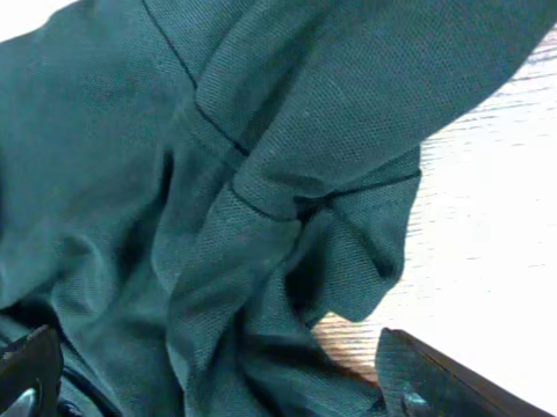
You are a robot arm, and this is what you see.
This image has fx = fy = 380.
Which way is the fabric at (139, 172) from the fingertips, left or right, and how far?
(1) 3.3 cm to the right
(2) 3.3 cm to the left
(2)

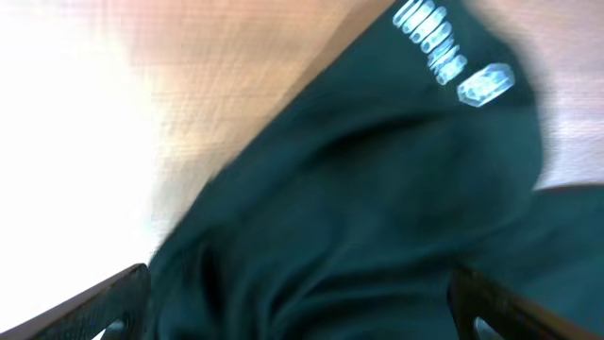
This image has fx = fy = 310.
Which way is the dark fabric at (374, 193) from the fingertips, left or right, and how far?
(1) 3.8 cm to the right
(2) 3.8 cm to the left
(1)

